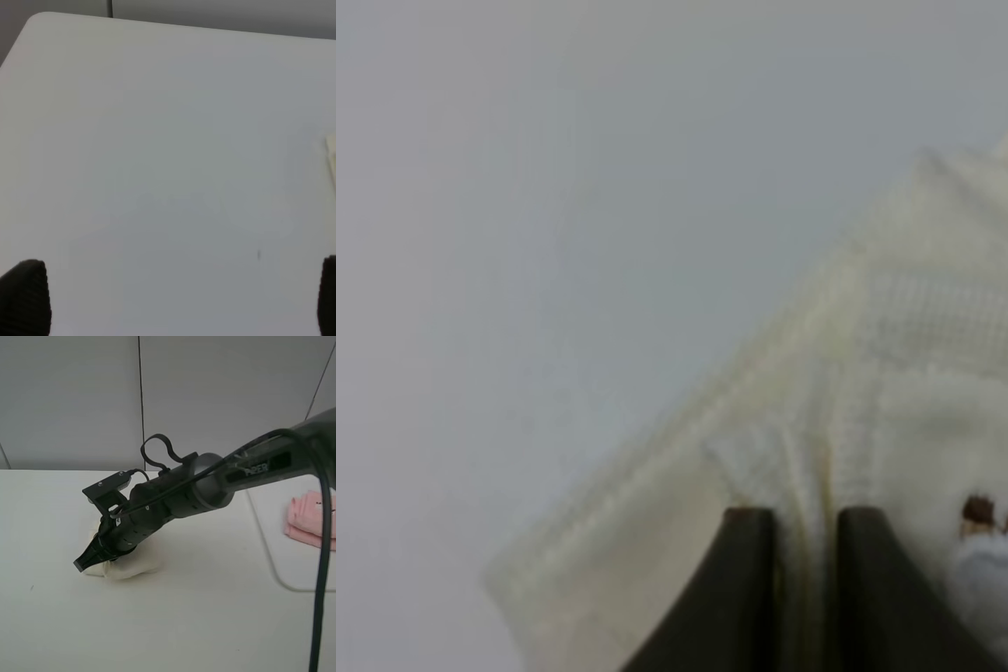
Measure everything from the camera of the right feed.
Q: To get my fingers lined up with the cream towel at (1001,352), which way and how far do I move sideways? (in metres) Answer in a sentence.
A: The off-center distance of the cream towel at (1001,352) from the gripper centerline is 0.034 metres right.
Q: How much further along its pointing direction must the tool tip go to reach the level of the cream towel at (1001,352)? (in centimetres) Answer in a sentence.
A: To be level with the cream towel at (1001,352), the gripper must still advance 2.7 centimetres.
